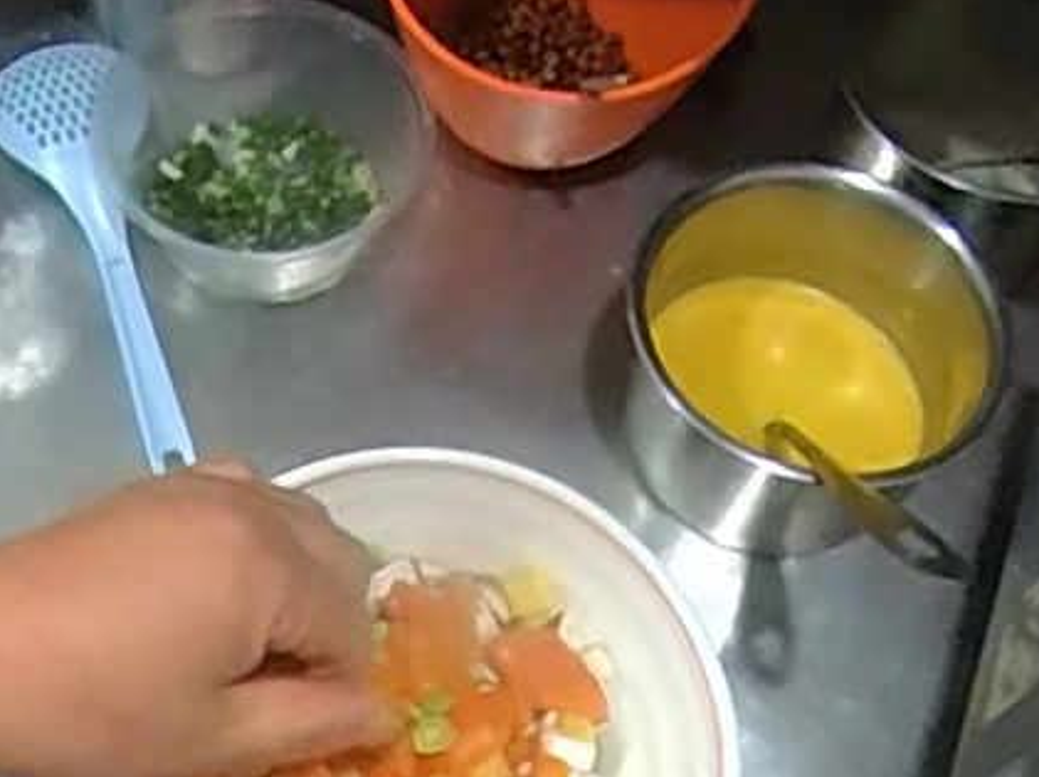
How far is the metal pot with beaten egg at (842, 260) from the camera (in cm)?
56.6
